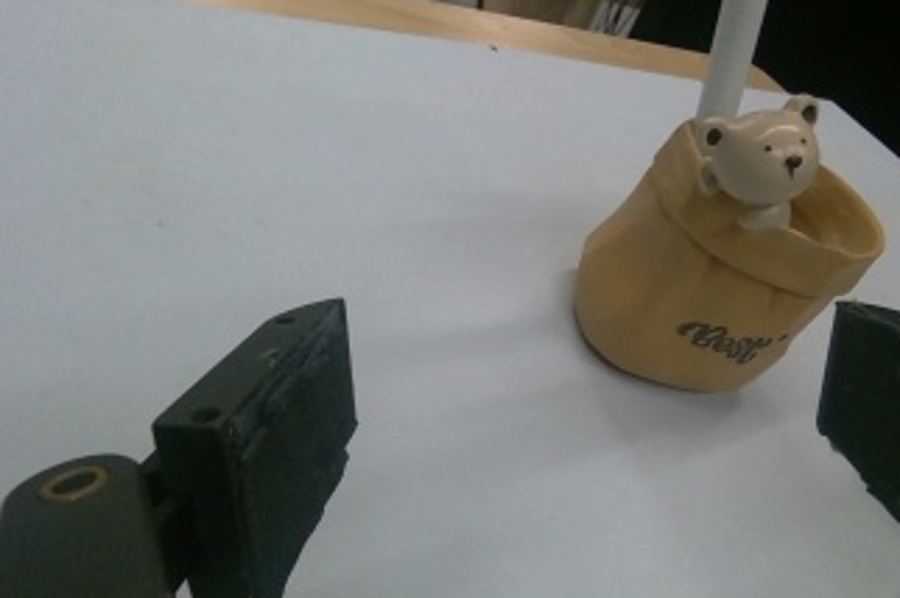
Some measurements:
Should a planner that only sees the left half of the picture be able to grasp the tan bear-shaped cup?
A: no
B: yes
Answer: A
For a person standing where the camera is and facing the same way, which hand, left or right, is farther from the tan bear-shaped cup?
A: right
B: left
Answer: B
